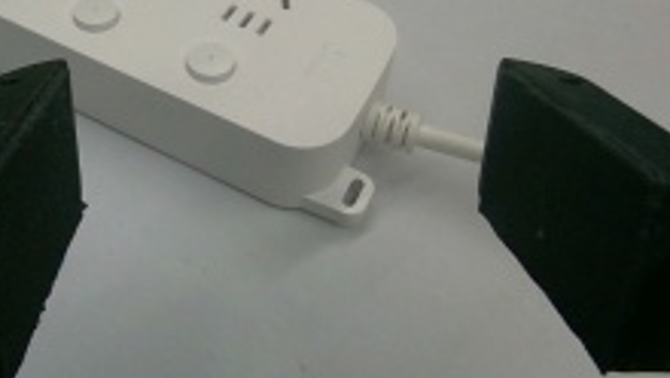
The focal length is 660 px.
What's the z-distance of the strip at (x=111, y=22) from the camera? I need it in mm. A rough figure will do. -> 194
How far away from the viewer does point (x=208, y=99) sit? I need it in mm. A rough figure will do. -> 186
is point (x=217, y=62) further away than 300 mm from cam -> no
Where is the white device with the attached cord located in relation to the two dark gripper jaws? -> The white device lies on the pale surface, with part of it between the two dark jaws.
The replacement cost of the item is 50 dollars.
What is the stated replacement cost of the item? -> 50 dollars.
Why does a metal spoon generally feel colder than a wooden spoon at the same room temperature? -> Metal conducts heat away from the hand more quickly than wood does.
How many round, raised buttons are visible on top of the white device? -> Two buttons.
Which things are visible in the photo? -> A white power strip, its cord, two dark gripper jaws and a pale surface.
